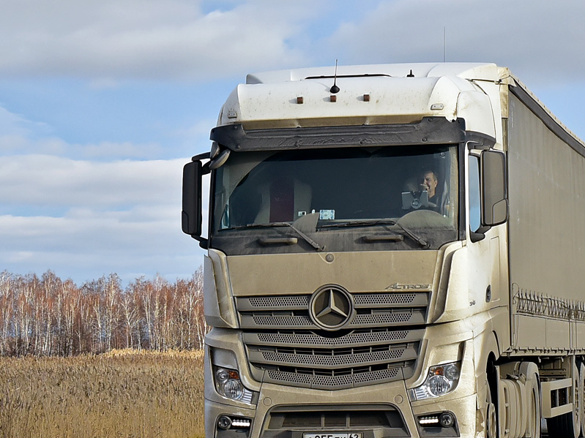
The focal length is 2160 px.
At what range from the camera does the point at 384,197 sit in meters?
20.3

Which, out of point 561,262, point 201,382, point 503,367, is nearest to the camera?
point 503,367

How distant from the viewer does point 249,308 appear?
20348 millimetres

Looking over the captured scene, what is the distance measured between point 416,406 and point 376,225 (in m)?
1.78

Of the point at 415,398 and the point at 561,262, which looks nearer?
the point at 415,398

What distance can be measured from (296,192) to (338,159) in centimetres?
56

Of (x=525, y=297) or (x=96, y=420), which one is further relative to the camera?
(x=96, y=420)

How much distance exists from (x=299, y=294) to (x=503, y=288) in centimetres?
341

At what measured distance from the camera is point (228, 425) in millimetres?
20326

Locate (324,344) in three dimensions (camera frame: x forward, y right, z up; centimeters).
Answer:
(1993, 30, -116)

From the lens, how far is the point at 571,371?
1237 inches

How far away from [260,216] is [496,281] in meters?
2.83

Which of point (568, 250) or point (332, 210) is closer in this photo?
point (332, 210)

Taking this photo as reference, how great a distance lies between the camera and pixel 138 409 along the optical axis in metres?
33.7

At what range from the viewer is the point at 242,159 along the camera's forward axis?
21.1 metres

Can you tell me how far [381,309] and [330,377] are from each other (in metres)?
0.78

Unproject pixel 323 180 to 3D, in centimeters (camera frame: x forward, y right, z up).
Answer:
(2062, 30, 36)

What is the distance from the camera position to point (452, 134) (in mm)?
20497

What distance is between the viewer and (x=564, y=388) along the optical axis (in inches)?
1198

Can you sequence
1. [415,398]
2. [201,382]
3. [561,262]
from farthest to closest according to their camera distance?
1. [201,382]
2. [561,262]
3. [415,398]

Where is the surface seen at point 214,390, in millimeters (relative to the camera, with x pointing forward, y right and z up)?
(20563, -743, -1633)

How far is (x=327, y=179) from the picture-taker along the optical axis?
67.6 feet

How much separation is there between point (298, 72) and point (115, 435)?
359 inches
